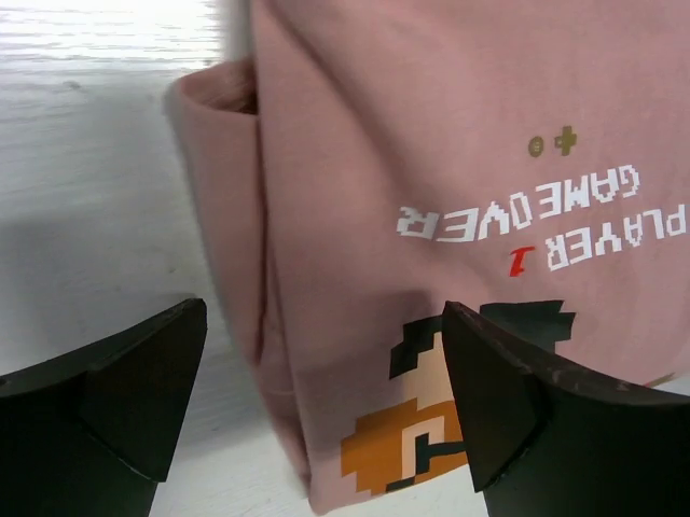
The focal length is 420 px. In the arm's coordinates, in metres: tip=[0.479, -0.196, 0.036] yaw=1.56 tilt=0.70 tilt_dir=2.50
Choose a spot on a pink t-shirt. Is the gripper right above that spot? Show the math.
Pink t-shirt: pixel (405, 156)
Where the gripper would land: (321, 310)
Gap right in the image: about 0.025 m
Gap up in the image: about 0.052 m
Image right, in the arm's axes = (cos(yaw), sin(yaw)) = (cos(1.56), sin(1.56)) = (0.011, 1.000)
Image up, in the arm's axes = (-sin(yaw), cos(yaw)) = (-1.000, 0.011)
Move = gap right * image right + gap up * image up = 0.025 * (0.011, 1.000) + 0.052 * (-1.000, 0.011) = (-0.052, 0.026) m
New position = tip + move = (0.479, -0.196) + (-0.052, 0.026) = (0.427, -0.170) m
Distance to move = sqrt((-0.052)^2 + 0.026^2) = 0.058 m
Lined up (within 0.02 m)? 0.058 >= 0.02, so no
